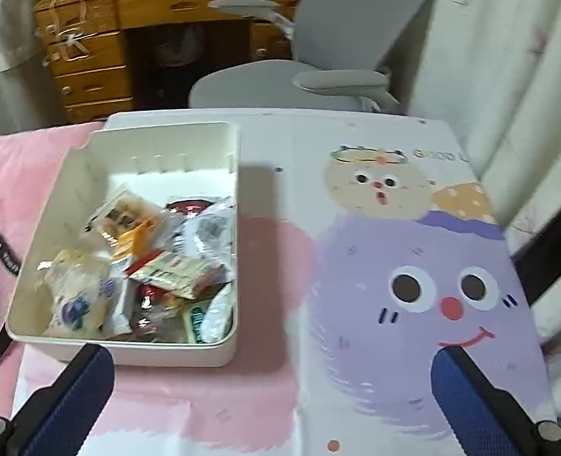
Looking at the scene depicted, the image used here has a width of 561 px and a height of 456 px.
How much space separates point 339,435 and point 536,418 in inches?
10.11

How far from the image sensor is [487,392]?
0.266ft

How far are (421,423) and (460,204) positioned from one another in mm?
346

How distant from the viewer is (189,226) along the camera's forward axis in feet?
1.409

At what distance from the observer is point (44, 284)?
356 mm

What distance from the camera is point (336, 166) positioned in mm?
586

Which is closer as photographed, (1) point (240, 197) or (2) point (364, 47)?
(1) point (240, 197)

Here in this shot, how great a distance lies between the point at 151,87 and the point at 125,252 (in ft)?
4.929

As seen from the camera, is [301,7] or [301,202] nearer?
[301,202]

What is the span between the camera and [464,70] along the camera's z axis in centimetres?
63.8

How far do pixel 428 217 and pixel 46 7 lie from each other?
1432 millimetres

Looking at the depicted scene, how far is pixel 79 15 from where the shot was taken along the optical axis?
108.9 centimetres

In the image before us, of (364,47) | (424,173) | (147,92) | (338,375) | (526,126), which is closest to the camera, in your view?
(338,375)

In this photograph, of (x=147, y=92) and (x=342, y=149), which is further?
(x=147, y=92)

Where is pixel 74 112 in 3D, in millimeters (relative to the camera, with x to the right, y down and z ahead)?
(-898, -512, 1432)

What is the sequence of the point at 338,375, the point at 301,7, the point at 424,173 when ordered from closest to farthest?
the point at 338,375 → the point at 424,173 → the point at 301,7

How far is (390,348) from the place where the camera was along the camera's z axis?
40.5 cm

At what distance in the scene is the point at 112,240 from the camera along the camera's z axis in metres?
0.433

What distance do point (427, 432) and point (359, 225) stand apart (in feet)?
0.935

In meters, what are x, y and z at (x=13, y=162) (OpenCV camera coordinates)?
(-0.646, -0.167, 0.746)

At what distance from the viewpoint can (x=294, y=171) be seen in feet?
1.879

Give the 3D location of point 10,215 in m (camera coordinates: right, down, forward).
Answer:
(-0.573, -0.033, 0.657)

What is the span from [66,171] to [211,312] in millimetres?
296
